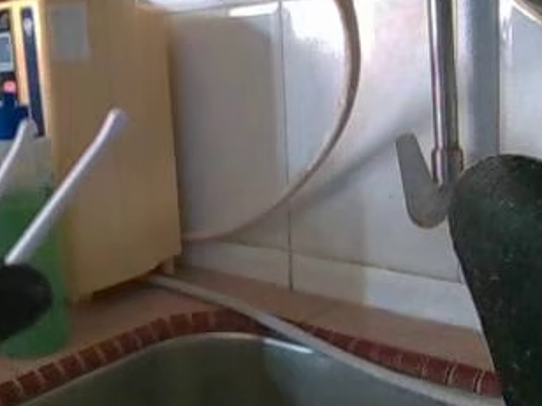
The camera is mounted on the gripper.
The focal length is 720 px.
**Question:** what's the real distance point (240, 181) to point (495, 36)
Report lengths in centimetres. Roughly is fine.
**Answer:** ~28 centimetres

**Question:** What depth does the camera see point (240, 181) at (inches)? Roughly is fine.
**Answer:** ~28 inches

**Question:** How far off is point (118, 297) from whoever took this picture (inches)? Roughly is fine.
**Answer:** ~26 inches

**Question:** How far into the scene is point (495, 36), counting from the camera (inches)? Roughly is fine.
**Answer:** ~21 inches

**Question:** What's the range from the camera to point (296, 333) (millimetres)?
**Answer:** ~582 millimetres

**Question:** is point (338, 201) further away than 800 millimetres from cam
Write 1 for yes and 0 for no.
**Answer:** 0

